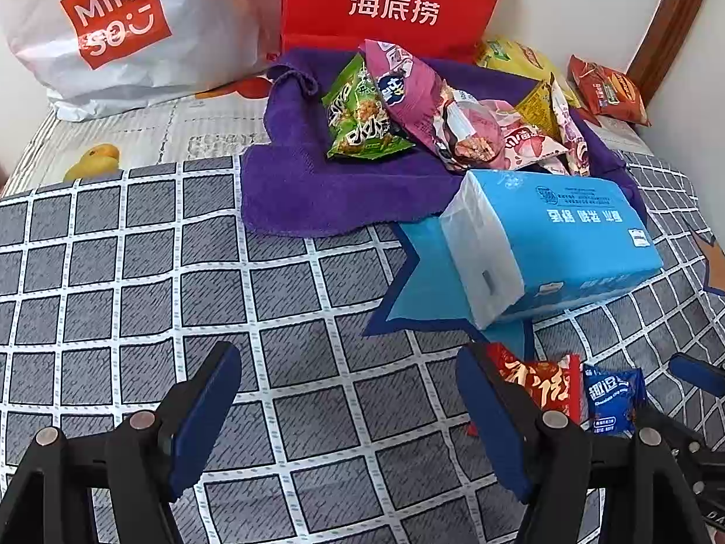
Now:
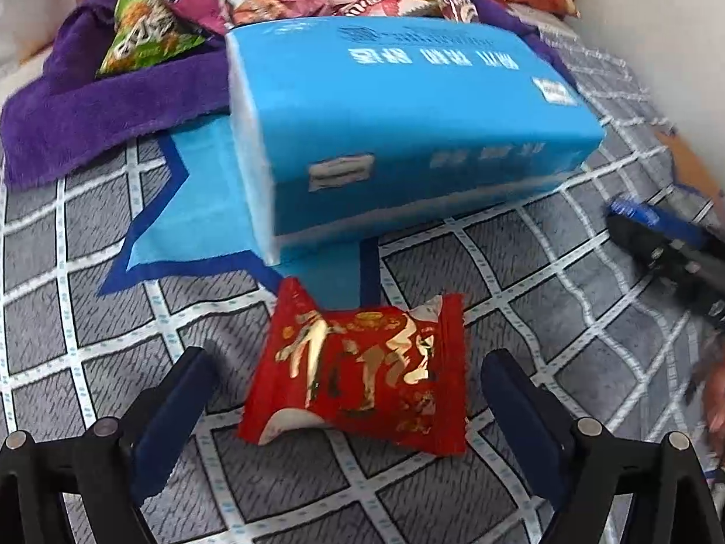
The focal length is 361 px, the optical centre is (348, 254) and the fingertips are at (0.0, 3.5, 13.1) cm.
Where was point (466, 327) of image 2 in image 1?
[580, 373]
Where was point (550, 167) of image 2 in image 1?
[627, 284]
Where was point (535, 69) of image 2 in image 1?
[630, 220]
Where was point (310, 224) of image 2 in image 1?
[516, 311]
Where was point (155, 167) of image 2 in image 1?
[393, 247]
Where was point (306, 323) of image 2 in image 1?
[513, 367]
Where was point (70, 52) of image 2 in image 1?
[303, 125]
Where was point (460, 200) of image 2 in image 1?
[578, 301]
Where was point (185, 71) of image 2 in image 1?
[430, 186]
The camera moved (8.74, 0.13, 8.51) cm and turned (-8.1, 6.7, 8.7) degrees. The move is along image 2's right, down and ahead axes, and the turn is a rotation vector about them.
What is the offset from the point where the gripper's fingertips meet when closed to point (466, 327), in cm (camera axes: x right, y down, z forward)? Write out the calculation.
Match in image 1: (580, 373)
Lens distortion: too large to triangulate
Depth: about 13.3 cm
Right of the camera: about 4.6 cm
Down from the camera: about 2.9 cm
Offset = (right, down, depth) - fingertips = (4.6, 2.9, 13.3) - (0.0, 3.5, 13.1) = (4.6, -0.6, 0.2) cm
If I closed now, would that point be between the fingertips? maybe
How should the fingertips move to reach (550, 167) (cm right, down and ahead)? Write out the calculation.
Match in image 1: (627, 284)
Lens distortion: too large to triangulate
Depth: about 14.1 cm
Right of the camera: about 9.1 cm
Down from the camera: about -3.9 cm
Offset = (right, down, depth) - fingertips = (9.1, -3.9, 14.1) - (0.0, 3.5, 13.1) = (9.1, -7.4, 1.0) cm
If I closed now, would that point be between the fingertips? no
